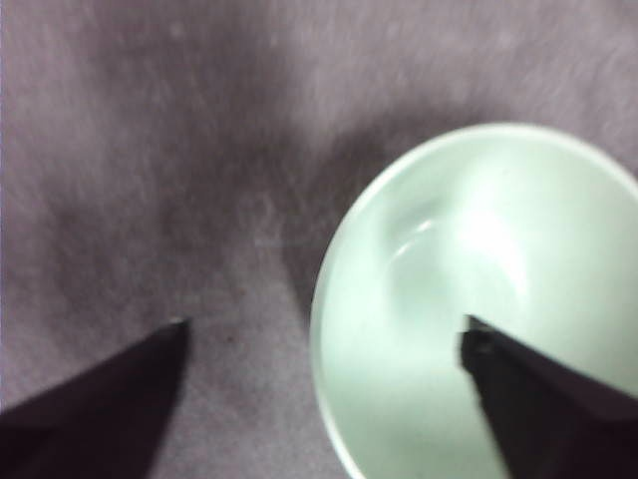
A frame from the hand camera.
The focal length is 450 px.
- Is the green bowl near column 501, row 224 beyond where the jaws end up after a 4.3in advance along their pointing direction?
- No
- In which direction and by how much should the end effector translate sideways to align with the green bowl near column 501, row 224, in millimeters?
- From here, 74mm to the right.
